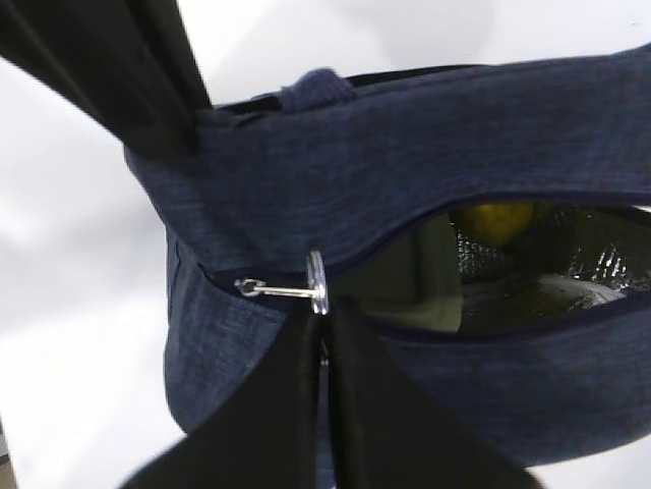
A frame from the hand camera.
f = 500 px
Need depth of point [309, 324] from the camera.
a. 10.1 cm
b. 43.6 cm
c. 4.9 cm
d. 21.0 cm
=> a
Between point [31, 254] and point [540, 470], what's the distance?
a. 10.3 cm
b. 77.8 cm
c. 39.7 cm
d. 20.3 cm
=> c
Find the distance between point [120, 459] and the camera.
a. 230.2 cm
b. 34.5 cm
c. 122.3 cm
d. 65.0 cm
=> b
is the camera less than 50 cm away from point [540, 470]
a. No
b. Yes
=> b
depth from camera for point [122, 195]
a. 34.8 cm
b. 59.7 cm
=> a
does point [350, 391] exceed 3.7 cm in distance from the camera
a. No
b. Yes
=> b
